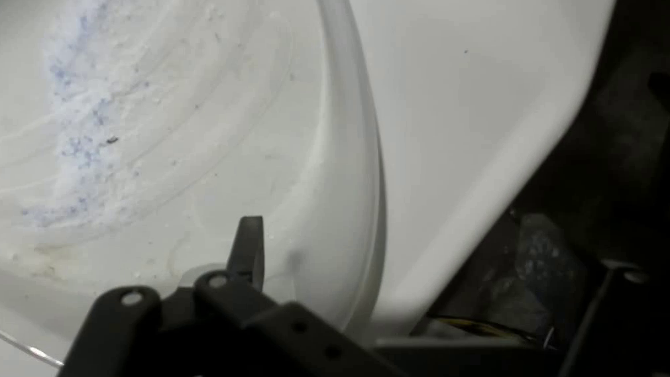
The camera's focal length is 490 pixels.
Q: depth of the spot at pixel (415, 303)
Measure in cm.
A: About 24.1 cm
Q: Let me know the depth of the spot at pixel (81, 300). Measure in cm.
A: About 21.3 cm
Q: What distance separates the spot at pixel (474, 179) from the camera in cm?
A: About 22.2 cm
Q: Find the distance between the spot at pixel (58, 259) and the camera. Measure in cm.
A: About 20.4 cm
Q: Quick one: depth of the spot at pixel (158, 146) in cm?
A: About 19.2 cm
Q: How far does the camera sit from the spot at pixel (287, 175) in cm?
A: About 20.5 cm
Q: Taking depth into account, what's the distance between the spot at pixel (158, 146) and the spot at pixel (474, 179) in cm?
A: About 13.8 cm
